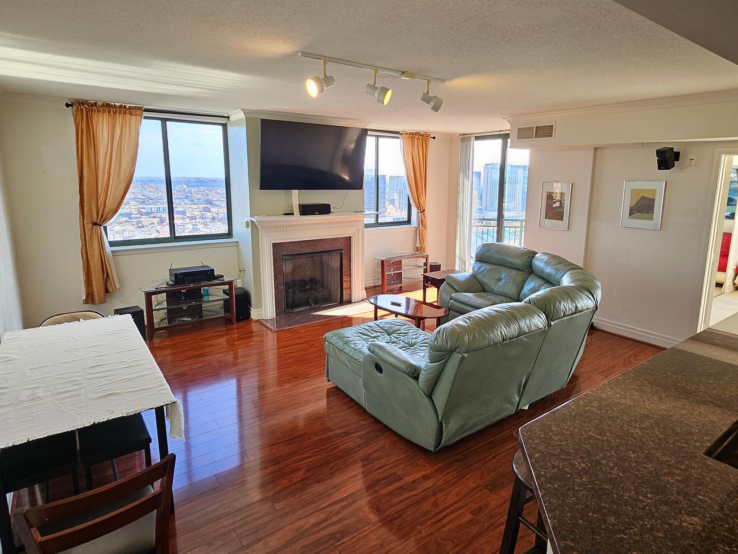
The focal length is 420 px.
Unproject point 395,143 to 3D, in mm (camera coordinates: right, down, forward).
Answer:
(444, -2220, 6846)

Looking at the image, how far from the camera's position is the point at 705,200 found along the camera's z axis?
394cm

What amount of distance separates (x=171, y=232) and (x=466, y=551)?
475cm

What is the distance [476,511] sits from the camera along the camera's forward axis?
7.51 ft

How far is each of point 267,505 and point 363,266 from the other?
14.3 ft

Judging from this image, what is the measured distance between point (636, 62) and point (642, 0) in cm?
205

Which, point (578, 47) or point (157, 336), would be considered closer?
point (578, 47)

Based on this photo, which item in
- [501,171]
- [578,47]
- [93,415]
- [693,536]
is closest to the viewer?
[693,536]

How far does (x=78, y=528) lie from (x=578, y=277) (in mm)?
3444

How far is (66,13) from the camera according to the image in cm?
205

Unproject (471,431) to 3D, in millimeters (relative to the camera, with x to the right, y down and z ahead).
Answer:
(697, 1030, 2844)

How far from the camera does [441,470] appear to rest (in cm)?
262

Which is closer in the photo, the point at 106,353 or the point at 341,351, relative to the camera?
the point at 106,353

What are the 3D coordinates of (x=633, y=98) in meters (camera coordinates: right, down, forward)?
(2.45, -1.66, 3.70)

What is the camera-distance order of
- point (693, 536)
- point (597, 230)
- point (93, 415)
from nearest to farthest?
point (693, 536)
point (93, 415)
point (597, 230)

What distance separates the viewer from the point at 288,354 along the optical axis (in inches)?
174

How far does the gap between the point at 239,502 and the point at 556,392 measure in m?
2.59

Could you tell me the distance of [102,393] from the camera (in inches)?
81.9

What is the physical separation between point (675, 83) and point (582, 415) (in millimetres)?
3103

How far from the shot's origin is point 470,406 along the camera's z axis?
268 centimetres

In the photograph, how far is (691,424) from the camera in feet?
4.19

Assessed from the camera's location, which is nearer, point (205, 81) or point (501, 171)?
point (205, 81)

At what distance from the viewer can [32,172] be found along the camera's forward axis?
432 cm
